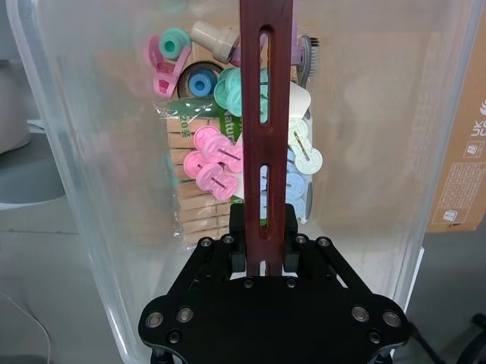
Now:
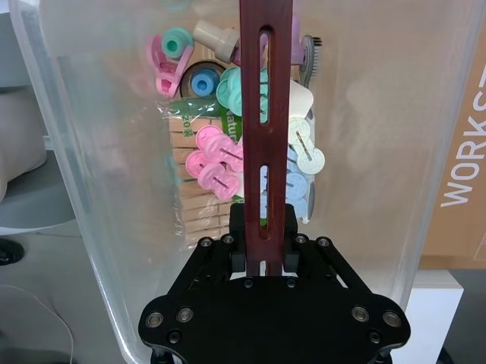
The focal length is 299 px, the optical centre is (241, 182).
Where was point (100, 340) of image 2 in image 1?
[79, 339]
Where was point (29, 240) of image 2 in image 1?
[2, 237]
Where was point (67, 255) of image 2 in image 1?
[43, 252]
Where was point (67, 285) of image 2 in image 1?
[43, 284]
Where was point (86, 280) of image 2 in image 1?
[64, 278]
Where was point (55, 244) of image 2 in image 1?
[30, 242]
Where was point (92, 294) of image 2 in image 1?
[70, 292]
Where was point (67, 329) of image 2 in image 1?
[44, 331]
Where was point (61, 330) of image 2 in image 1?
[37, 332]
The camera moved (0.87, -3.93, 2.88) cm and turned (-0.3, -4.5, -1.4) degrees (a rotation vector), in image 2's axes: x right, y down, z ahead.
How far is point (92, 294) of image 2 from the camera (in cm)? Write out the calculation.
Match in image 1: (70, 292)
Lens distortion: small
With the camera's turn undone = (70, 292) rotated by (0.3, 4.5, 1.4) degrees = (98, 282)
Disparity in y = 282 - 294 = -12 px
Pixels from centre = 282 - 182 = 100 px
Depth = (focal length × move down - pixels from centre × move ahead) / disparity = (299 × (-3.93) - 100 × 2.88) / (-12) = (-1175.07 - 288) / (-12) = -1463.07 / (-12) = 121.9 cm
